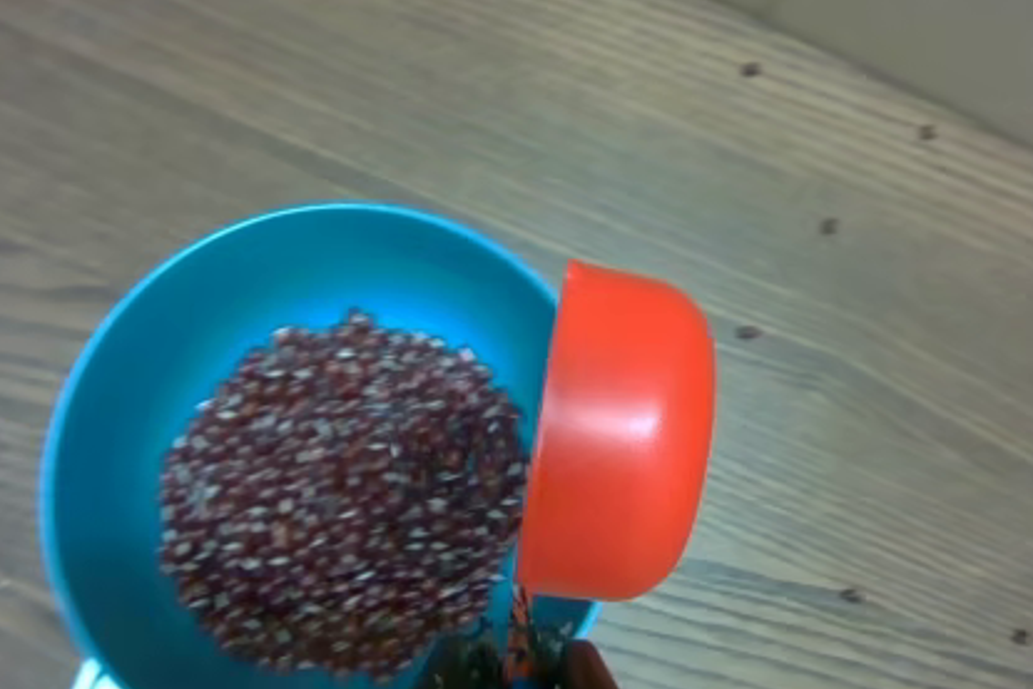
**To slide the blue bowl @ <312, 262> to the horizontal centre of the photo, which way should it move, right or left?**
Right.

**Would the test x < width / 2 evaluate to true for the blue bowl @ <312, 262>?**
Yes.

